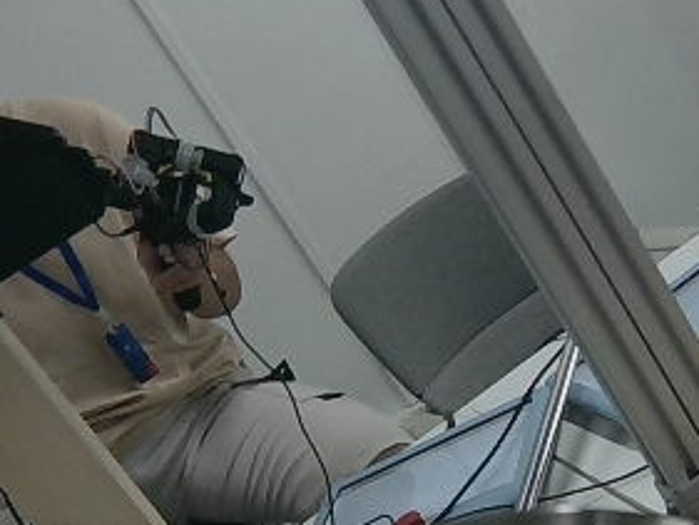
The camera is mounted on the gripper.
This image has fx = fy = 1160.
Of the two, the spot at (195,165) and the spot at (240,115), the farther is the spot at (240,115).
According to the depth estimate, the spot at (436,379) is one hundred ninety-six centimetres from the camera.
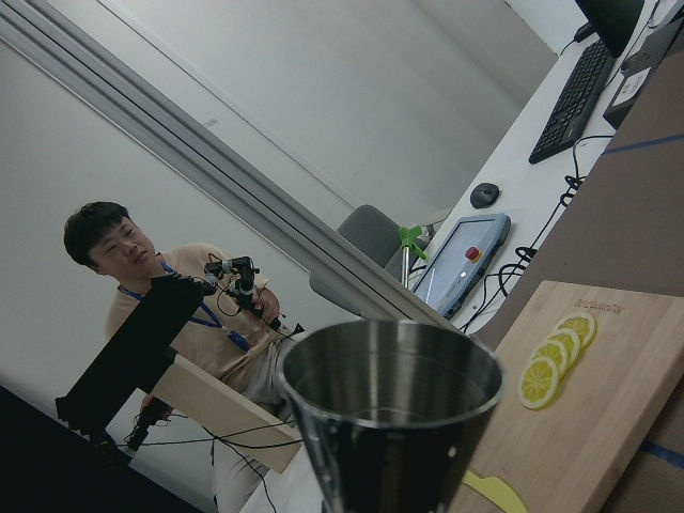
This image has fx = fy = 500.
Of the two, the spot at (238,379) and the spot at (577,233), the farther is the spot at (238,379).
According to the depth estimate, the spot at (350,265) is sixty-six centimetres from the camera.
